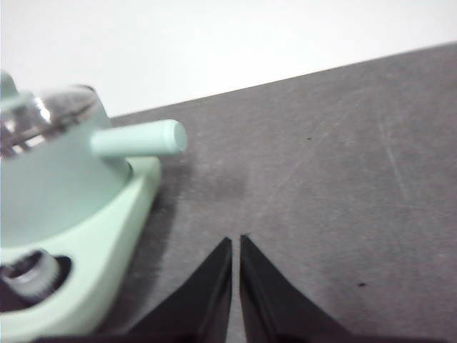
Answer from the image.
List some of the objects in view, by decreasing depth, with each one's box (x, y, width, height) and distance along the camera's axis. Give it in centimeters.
1. mint green toy stove: [0, 71, 187, 271], 29.2 cm
2. mint green toy pot: [0, 71, 187, 176], 27.6 cm

